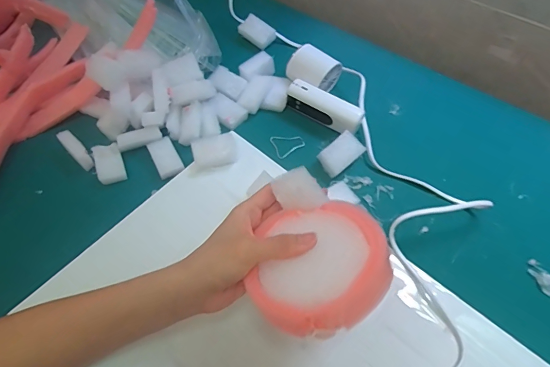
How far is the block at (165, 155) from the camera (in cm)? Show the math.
Edges: (157, 140), (174, 176)
True size ≈ 4.7 cm
Size in the image = √((174 - 157)² + (176 - 140)²) = 40 px
Focal length ≈ 390 px
Depth = focal length × true size / size in the image = 390 × 4.7 / 40 = 45.8 cm
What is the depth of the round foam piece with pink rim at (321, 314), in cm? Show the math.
Edges: (244, 278), (392, 277)
True size ≈ 10.7 cm
Size in the image = √((392 - 244)² + (278 - 277)²) = 148 px
Depth = focal length × true size / size in the image = 390 × 10.7 / 148 = 28.2 cm
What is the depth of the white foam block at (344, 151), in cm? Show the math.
Edges: (323, 169), (358, 139)
True size ≈ 5.3 cm
Size in the image = √((358 - 323)² + (169 - 139)²) = 46 px
Depth = focal length × true size / size in the image = 390 × 5.3 / 46 = 44.9 cm
